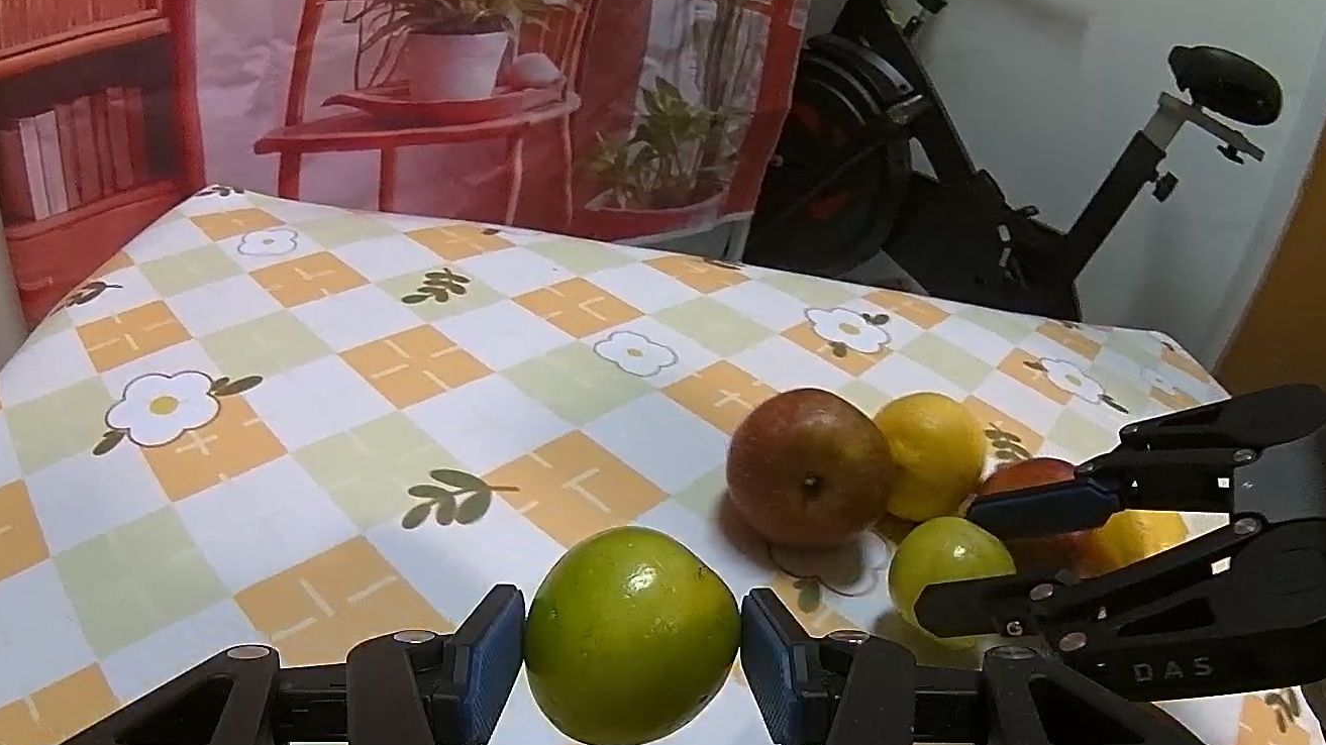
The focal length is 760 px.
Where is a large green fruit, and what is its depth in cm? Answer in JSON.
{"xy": [634, 612], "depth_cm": 13.7}
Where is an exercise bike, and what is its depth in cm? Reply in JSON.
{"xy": [960, 217], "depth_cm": 122.6}
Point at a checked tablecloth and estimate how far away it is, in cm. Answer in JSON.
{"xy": [362, 390], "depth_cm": 33.3}
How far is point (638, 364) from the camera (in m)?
0.39
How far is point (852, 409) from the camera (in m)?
0.28
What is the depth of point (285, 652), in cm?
21.9
